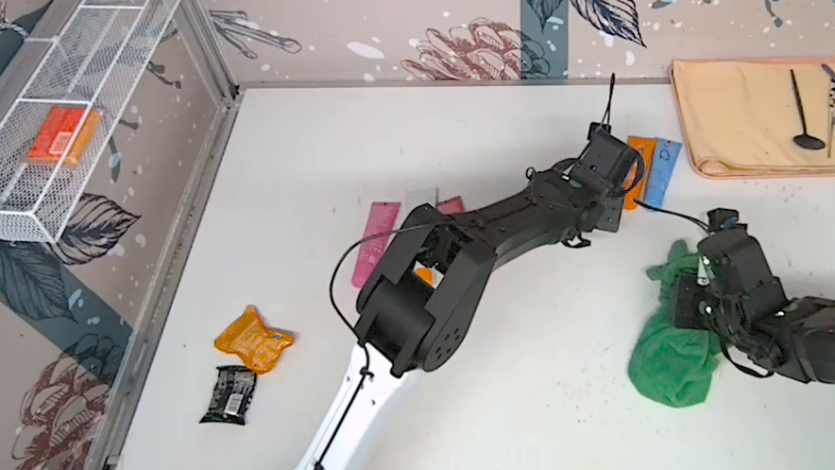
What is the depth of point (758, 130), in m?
1.158
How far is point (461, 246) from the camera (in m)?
0.641
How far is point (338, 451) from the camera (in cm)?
63.2
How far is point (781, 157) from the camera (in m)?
1.116
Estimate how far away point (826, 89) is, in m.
1.219
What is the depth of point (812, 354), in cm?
63.4
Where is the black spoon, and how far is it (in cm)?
(808, 141), 113.5 cm
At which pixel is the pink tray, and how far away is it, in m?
(809, 116), 1.175 m
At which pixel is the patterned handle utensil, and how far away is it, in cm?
(834, 82), 122.4 cm
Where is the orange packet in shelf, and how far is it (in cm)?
(61, 139), 72.4 cm
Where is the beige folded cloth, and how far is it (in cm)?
(739, 116), 118.3 cm
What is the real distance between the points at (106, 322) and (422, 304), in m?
0.574
